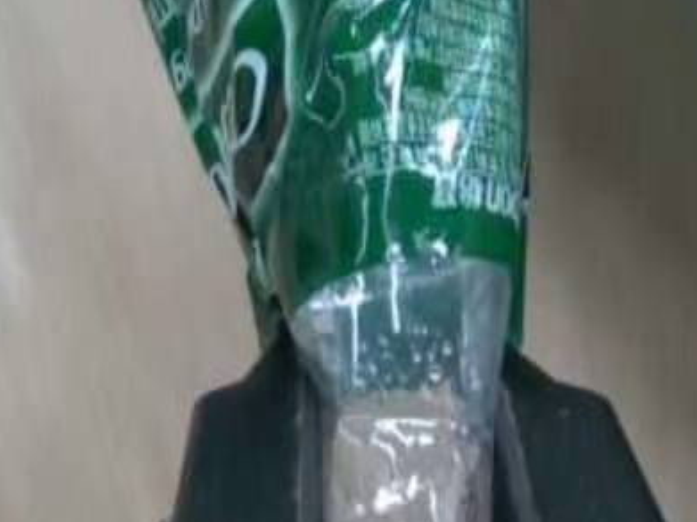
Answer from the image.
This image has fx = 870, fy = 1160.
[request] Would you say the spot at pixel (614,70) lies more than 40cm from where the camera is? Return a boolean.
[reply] true
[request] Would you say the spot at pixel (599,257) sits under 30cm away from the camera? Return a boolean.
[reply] false
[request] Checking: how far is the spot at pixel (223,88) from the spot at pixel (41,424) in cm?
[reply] 31.8
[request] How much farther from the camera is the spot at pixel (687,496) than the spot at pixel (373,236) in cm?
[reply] 28.8
